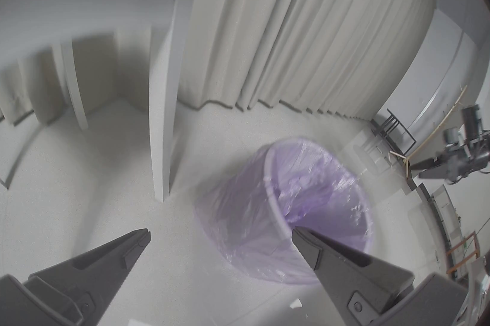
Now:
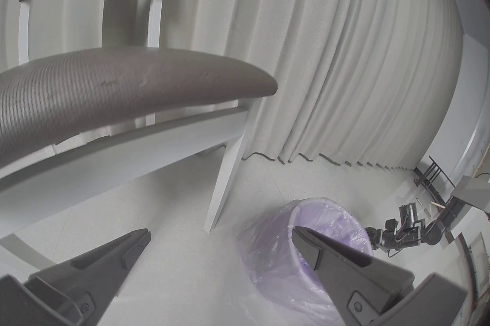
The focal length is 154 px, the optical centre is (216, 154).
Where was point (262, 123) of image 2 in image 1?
[214, 64]
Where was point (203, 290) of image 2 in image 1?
[169, 274]
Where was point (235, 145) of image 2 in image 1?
[163, 56]
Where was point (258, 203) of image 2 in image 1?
[218, 157]
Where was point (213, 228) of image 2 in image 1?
[167, 194]
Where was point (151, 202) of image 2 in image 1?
[88, 176]
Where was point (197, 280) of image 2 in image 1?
[160, 262]
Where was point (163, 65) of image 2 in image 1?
moved
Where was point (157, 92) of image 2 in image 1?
moved
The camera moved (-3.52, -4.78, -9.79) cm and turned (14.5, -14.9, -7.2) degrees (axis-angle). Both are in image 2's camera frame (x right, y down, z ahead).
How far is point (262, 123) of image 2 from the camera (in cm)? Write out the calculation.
Same point in image 1: (214, 64)
Lens distortion: too large to triangulate
Depth by eye ~ 68.8 cm
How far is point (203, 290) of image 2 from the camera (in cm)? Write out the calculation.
Same point in image 1: (169, 274)
Lens distortion: too large to triangulate
Depth by eye ~ 31.1 cm
